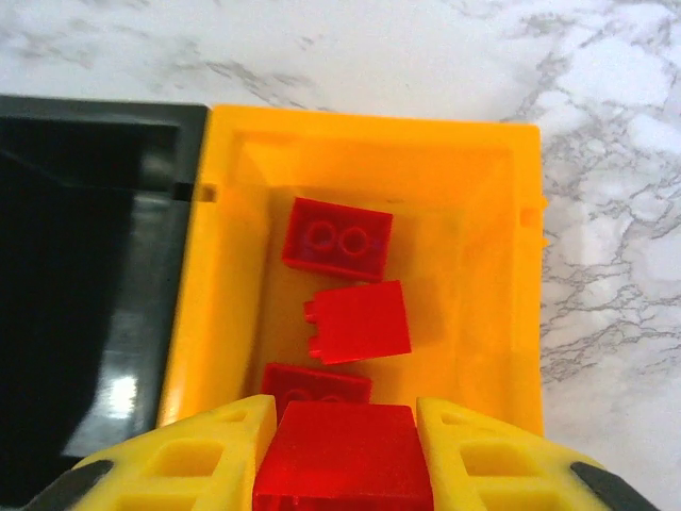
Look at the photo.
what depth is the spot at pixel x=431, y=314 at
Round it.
8 inches
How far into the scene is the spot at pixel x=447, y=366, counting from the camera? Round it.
8 inches
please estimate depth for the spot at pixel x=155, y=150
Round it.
7 inches
